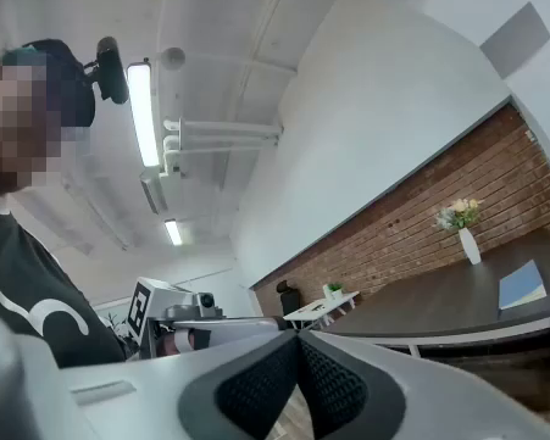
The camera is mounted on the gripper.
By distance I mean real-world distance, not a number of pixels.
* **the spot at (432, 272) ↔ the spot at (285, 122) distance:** 6.6 feet
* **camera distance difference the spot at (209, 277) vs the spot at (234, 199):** 2.7 feet
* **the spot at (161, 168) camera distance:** 6.7 feet
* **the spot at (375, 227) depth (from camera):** 4.6 feet
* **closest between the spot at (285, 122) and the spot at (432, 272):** the spot at (432, 272)
